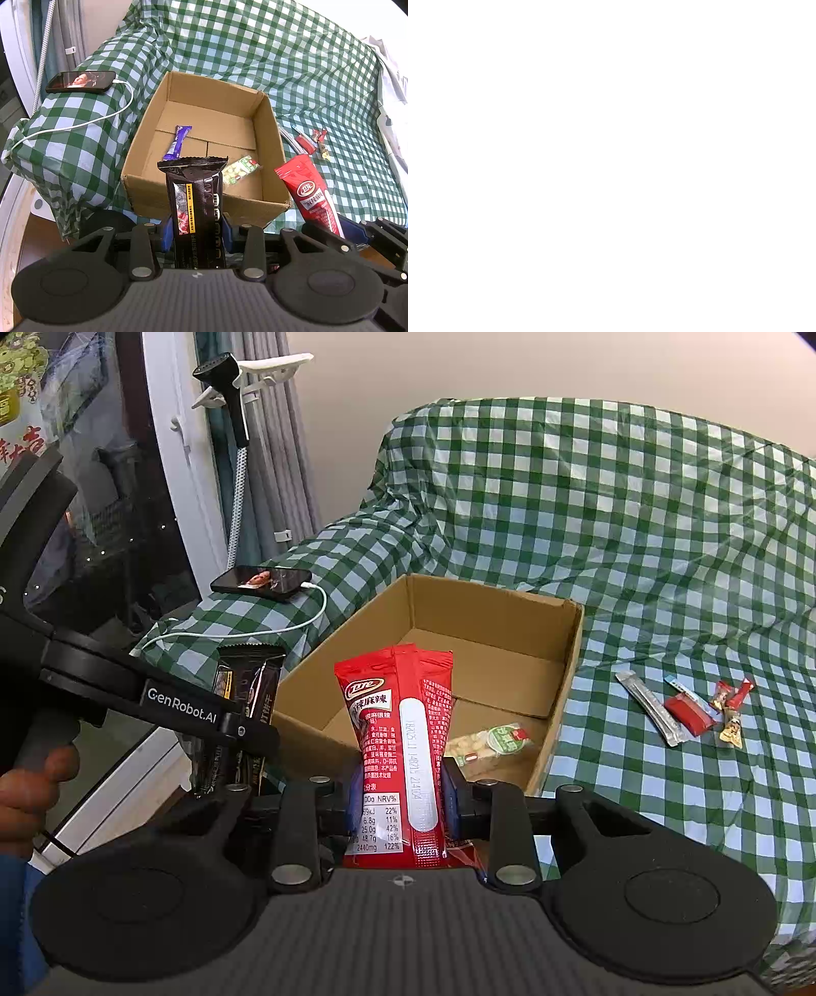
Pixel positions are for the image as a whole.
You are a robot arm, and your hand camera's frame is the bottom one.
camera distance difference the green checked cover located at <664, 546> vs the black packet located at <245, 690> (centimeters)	37.4
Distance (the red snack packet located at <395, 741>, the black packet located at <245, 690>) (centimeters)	12.1
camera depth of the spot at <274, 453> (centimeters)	93.8
